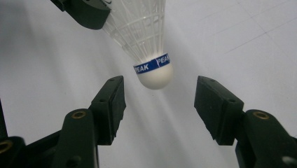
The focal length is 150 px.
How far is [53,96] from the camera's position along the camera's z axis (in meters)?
0.174

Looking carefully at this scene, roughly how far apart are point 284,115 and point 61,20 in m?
0.300

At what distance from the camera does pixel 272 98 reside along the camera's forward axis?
0.177m

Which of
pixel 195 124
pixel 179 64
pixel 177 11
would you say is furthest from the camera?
pixel 177 11

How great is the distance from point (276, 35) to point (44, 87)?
304 millimetres

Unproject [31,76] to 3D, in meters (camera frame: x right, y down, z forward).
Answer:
(-0.140, -0.009, 0.181)

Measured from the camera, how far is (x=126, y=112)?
0.558ft

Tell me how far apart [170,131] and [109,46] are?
0.128 metres

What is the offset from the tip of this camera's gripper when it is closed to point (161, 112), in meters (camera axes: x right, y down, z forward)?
(0.007, 0.023, 0.058)

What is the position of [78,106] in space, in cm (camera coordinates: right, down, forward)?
(-7.8, 2.5, 17.1)

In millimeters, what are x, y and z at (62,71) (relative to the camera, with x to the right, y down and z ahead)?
(-103, -15, 183)

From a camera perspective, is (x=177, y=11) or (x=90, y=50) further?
(x=177, y=11)

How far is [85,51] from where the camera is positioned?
19.3cm

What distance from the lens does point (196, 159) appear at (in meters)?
0.156

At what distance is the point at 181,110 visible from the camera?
172 mm

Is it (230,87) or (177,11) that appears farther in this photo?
(177,11)

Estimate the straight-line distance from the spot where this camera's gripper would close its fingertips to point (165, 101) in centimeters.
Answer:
6.4

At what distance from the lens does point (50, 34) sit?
0.199 meters

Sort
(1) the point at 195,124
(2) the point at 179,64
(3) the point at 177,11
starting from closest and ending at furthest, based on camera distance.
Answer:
(1) the point at 195,124
(2) the point at 179,64
(3) the point at 177,11

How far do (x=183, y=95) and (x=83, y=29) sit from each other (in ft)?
0.514

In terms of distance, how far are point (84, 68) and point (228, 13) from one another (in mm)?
210

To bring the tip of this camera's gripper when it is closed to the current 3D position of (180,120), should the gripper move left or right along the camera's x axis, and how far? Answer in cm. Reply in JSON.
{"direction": "right", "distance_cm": 2.7}

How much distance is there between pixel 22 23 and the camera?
0.666 feet

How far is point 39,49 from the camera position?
0.630 ft

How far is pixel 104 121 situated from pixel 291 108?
0.214 metres

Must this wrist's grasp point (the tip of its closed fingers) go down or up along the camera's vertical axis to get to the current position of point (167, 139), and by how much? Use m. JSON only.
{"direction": "down", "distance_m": 0.051}

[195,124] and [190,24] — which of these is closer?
[195,124]
